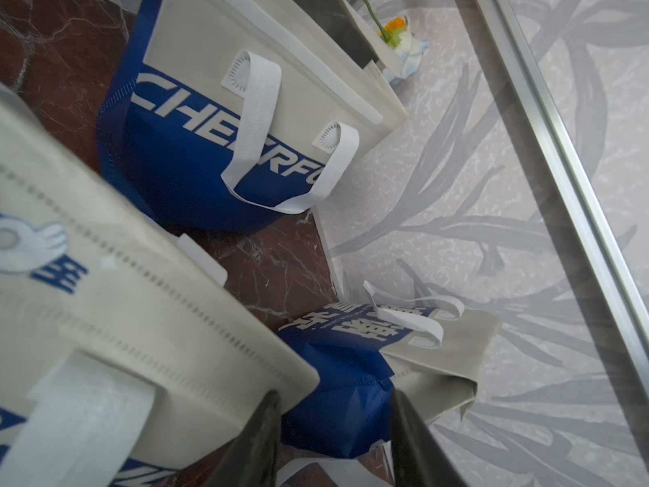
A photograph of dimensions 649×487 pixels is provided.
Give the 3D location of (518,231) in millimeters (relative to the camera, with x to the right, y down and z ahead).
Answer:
(283, -16, 389)

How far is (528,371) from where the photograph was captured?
1.288ft

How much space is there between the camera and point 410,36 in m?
0.388

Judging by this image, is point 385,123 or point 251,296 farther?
point 251,296

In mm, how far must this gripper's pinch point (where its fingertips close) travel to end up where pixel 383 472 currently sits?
506

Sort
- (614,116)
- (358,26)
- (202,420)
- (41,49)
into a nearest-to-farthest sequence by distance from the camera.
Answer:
(202,420), (358,26), (41,49), (614,116)

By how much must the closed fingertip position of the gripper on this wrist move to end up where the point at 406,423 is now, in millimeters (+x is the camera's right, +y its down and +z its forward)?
(19, -4, -20)

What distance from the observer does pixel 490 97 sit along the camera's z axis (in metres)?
0.399

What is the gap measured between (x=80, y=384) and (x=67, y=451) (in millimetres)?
16

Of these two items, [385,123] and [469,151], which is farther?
[469,151]

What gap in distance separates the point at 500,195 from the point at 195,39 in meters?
0.414

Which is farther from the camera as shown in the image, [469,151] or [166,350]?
[469,151]

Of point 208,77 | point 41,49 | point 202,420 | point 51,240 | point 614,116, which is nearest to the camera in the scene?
point 51,240

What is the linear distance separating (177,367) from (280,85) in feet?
0.625

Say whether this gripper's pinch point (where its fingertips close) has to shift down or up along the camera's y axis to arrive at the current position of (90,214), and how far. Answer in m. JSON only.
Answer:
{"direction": "up", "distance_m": 0.058}

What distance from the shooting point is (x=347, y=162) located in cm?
25.7

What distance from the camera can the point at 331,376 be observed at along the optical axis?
11.27 inches

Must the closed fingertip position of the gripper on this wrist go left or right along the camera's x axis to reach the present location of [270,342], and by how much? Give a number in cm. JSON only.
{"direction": "left", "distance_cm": 2.1}

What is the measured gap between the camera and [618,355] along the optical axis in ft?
1.092

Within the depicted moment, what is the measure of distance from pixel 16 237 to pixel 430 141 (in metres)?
0.490

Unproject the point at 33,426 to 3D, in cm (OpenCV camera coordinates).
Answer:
(-7.3, 4.3, 7.0)

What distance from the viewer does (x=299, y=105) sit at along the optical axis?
22.2 centimetres

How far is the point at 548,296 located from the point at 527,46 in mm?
309

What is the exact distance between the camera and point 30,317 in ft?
0.228

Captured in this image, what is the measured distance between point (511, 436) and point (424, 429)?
1.598 ft

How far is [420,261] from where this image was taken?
480 mm

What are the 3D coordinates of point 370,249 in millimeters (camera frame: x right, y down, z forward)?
(91, 12, 535)
